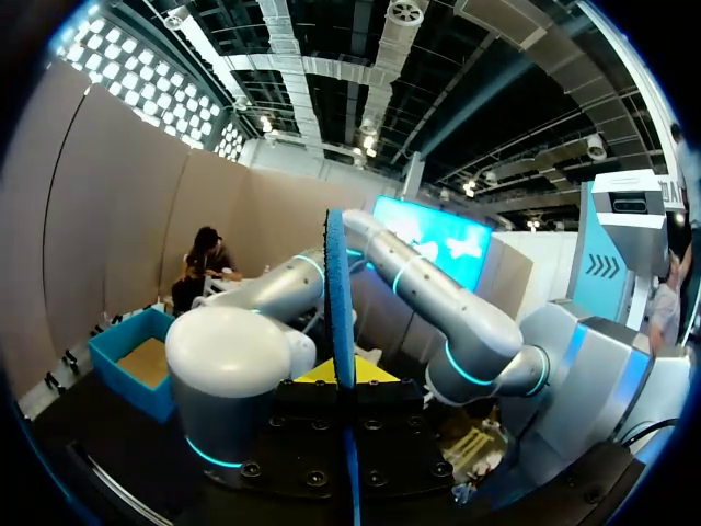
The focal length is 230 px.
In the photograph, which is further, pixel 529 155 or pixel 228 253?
pixel 529 155

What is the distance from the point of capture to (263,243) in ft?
8.085

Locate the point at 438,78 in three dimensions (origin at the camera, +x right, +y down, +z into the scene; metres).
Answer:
(1.749, -3.698, 3.116)

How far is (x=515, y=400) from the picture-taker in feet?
1.299

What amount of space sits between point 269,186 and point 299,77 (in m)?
3.062

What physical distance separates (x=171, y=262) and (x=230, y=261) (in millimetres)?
806

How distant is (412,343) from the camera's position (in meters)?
2.158

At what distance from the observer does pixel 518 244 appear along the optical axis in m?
2.875

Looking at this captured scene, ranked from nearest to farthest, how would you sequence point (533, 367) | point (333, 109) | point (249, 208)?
point (533, 367), point (249, 208), point (333, 109)

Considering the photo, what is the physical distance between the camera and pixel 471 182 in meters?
5.913

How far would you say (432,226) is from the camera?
5.928 feet

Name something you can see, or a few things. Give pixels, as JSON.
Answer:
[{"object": "insole", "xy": [341, 295]}]

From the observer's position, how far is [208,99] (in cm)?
415.8

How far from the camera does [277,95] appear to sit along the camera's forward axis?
4.773 metres

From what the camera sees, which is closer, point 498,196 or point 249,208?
point 249,208

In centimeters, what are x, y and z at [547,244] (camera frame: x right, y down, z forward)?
(272.7, -32.3, 230.8)

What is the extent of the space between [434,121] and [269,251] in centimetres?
484.5

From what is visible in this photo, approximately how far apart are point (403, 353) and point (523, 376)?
4.416 ft
